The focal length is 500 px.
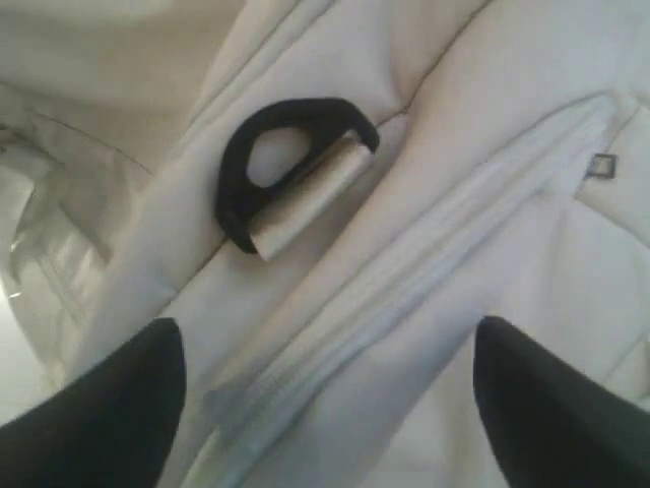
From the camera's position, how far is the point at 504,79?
0.13m

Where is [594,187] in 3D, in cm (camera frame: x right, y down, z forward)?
(11.2, -1.4, 20.8)

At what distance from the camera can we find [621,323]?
0.20 m

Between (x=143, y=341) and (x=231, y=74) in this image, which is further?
(x=231, y=74)

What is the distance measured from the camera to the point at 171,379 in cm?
11.0

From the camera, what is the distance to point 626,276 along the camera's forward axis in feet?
0.66

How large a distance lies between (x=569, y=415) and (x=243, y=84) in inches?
3.86

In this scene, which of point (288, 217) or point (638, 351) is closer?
point (288, 217)

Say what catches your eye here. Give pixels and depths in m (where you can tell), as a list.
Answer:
- D-ring (274, 163)
- shut zipper (406, 275): 0.118 m

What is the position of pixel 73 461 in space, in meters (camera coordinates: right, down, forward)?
(-0.035, 0.033, 0.071)

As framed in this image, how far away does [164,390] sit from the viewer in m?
0.11

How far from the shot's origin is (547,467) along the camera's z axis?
85 mm

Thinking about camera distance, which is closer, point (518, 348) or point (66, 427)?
point (66, 427)

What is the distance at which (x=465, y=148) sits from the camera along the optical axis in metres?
0.12

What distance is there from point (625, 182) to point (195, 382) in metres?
0.18

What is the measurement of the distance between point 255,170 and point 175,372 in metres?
0.05

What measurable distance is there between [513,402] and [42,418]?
82 millimetres

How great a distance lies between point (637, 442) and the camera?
6.8cm
